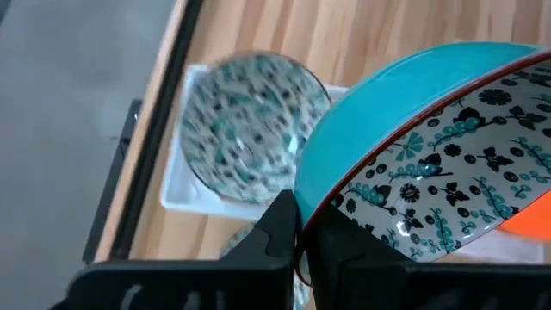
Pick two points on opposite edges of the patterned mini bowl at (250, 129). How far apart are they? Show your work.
Actual span ≈ 11.8 cm
Edge pixels: (215, 192), (280, 55)
Span in the image = sqrt((280 - 215)^2 + (192 - 55)^2) = 152 px
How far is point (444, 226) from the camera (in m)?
0.148
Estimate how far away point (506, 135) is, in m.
0.126
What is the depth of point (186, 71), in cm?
43.2
